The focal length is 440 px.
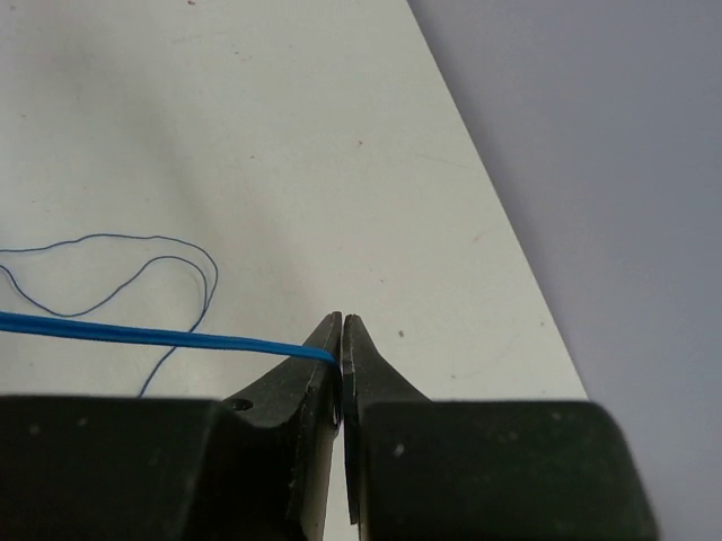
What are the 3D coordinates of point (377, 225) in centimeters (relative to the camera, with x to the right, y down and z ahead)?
(1.6, -5.2, 45.0)

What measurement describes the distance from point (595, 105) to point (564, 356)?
27.8cm

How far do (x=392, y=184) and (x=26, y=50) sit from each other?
1.092 feet

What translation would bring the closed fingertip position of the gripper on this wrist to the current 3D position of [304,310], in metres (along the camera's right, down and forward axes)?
(-0.044, 0.013, 0.241)

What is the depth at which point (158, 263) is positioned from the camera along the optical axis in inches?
13.64

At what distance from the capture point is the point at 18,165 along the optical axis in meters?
0.321

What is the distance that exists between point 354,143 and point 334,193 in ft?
0.219

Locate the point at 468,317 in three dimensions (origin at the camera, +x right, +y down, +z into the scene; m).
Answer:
(0.114, 0.043, 0.470)

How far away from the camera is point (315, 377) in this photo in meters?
0.092

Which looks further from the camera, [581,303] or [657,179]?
[581,303]

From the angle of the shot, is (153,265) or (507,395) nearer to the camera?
(153,265)

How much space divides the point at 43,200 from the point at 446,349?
0.367 metres

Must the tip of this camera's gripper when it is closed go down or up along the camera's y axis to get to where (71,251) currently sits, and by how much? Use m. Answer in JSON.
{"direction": "up", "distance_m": 0.035}

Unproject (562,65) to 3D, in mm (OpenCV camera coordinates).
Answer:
(210, -221, 457)

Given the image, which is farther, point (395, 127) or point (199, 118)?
point (395, 127)

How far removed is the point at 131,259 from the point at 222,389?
122 millimetres

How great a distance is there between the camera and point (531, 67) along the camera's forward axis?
0.485 meters

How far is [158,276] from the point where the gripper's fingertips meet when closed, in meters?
0.248

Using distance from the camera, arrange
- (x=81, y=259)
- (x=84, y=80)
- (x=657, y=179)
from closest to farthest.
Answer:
(x=81, y=259), (x=84, y=80), (x=657, y=179)

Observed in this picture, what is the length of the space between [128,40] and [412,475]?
46.7 cm

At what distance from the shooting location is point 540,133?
1.640ft

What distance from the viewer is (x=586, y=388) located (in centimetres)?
52.6

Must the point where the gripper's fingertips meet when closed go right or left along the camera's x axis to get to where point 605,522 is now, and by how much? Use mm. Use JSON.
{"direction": "right", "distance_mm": 23}

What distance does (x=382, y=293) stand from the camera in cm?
43.1

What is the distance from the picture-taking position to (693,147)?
1.268 feet

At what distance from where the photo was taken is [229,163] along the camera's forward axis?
0.396m

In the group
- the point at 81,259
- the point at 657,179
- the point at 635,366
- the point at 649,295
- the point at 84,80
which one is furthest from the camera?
the point at 635,366
